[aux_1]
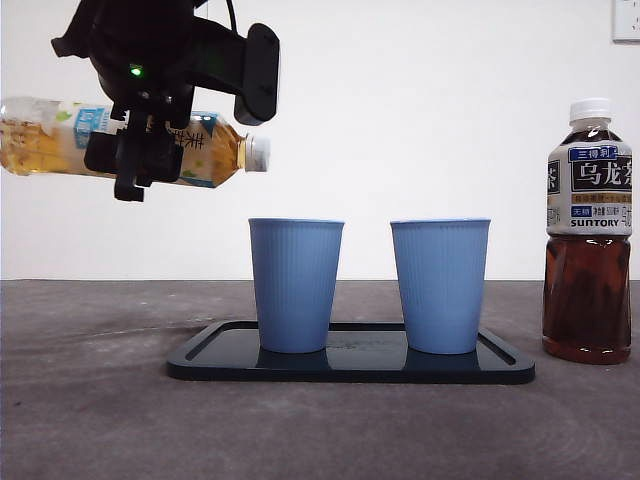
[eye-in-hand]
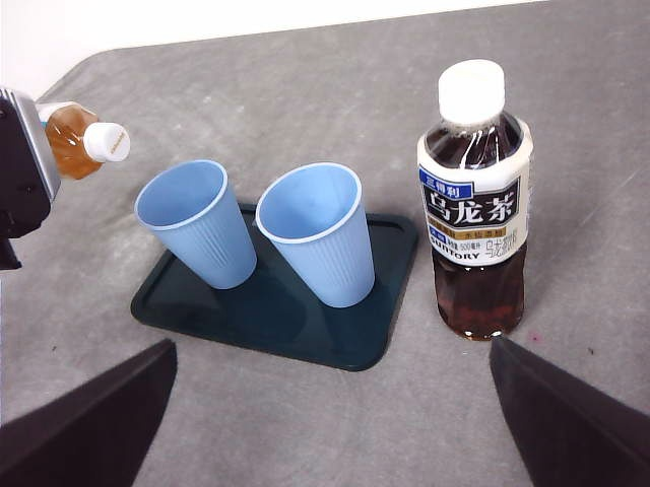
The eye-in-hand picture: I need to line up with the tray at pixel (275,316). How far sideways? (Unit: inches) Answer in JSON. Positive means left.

{"left_in": 2.1}

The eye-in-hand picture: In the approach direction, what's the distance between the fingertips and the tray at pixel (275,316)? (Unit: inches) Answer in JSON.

{"estimate_in": 10.2}

